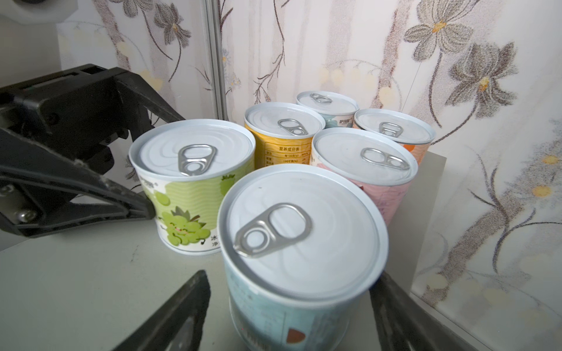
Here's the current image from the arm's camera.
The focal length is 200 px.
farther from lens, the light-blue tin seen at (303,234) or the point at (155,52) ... point at (155,52)
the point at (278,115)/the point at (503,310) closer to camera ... point at (278,115)
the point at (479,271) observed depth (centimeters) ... 40
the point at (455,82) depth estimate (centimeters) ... 33
